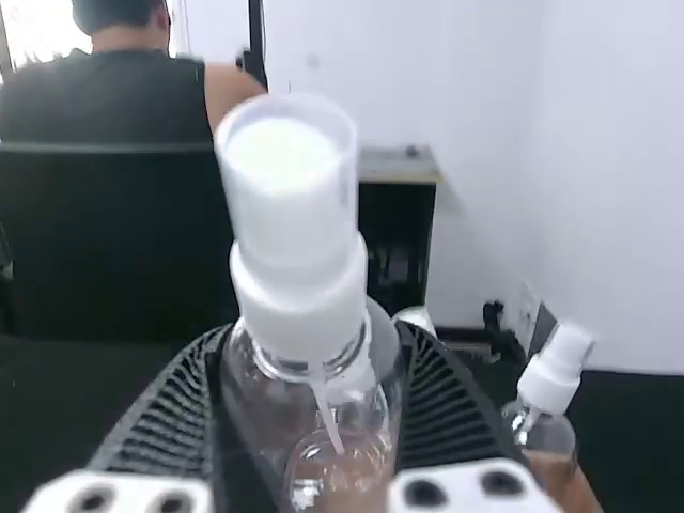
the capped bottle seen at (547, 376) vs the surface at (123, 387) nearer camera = capped bottle seen at (547, 376)
